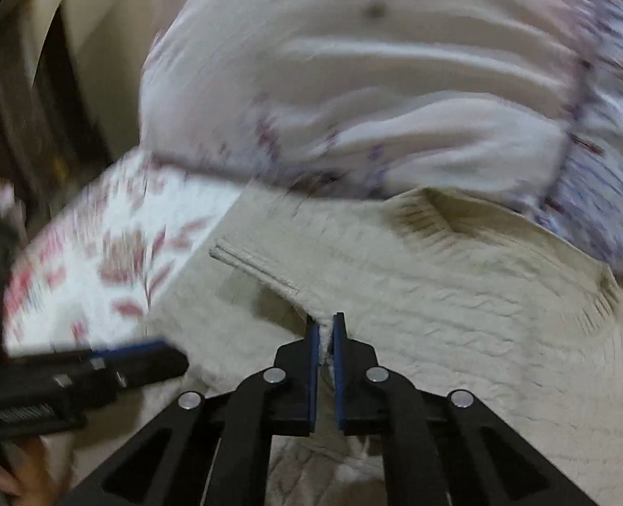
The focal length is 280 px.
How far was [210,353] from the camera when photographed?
140 mm

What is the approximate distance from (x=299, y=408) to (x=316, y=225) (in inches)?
5.61

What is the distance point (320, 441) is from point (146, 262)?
0.664 ft

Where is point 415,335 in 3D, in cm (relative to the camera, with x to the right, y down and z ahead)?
(5.4, 4.4, 13.3)

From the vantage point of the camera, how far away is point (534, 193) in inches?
6.37

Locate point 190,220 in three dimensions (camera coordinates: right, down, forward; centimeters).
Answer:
(-11.6, -3.1, 24.4)

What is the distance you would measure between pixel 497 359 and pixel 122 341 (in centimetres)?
24.2

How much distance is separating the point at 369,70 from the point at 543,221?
0.17 meters

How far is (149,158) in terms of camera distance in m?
0.37

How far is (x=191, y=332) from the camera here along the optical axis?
15.0 centimetres

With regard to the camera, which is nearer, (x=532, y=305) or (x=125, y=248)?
(x=532, y=305)

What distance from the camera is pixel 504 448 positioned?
0.04 meters

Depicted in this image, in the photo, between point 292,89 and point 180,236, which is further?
point 180,236

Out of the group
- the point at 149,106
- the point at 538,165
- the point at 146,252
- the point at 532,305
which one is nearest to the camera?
the point at 532,305

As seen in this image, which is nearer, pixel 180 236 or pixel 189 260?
pixel 189 260

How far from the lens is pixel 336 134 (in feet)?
0.67

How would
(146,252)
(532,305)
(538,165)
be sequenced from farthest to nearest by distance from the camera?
1. (146,252)
2. (538,165)
3. (532,305)

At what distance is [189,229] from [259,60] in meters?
0.16

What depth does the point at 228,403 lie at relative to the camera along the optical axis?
0.210 ft

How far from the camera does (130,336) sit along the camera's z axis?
0.16 m

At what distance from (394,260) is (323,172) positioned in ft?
0.38

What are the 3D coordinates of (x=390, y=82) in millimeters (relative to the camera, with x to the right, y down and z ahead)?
(54, -121, 162)

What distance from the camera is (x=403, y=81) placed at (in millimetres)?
158
